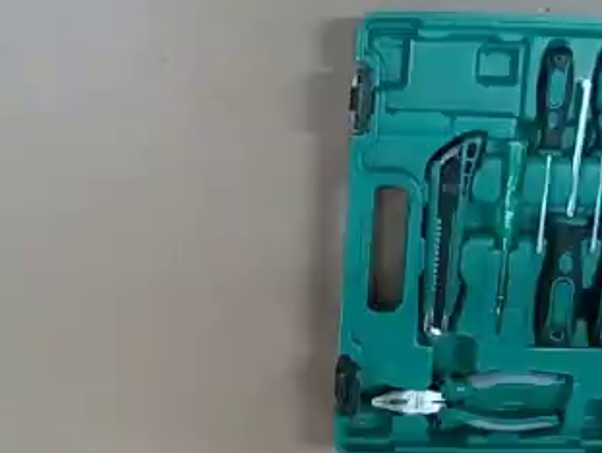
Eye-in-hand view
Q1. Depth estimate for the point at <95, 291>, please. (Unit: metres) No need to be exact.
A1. approximately 0.61 metres

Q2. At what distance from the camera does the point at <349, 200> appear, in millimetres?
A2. approximately 583 millimetres

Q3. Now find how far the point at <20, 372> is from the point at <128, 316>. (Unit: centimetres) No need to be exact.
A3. approximately 11 centimetres

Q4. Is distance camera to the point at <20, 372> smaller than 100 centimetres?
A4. yes

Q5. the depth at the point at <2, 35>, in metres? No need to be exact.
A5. approximately 0.56 metres

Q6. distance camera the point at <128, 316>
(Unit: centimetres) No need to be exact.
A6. approximately 61 centimetres

